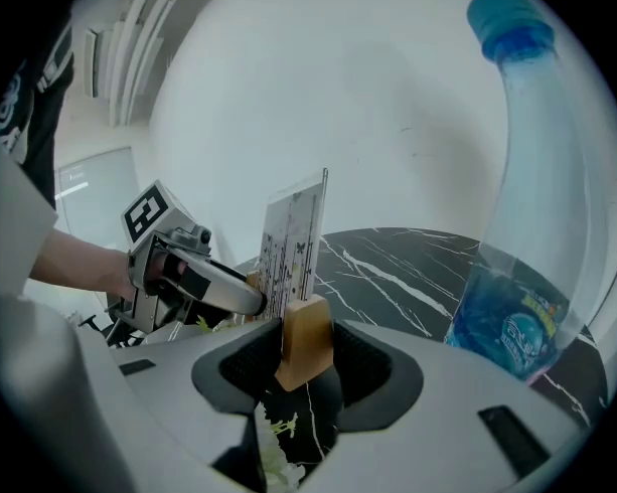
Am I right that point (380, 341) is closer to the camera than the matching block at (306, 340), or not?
yes

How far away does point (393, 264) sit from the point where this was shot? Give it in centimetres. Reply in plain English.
Point (393, 264) appears at a camera distance of 27.6 centimetres.

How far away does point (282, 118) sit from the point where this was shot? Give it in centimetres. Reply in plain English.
The distance from the camera to point (282, 118) is 47.9 centimetres.

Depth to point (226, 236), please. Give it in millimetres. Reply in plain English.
In this image, the depth of point (226, 236) is roughly 1011 millimetres.

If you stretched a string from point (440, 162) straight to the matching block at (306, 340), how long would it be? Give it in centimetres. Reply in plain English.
Measured point to point, point (440, 162) and the matching block at (306, 340) are 51.4 centimetres apart.

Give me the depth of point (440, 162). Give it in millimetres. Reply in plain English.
Point (440, 162) has a depth from the camera of 307 millimetres.

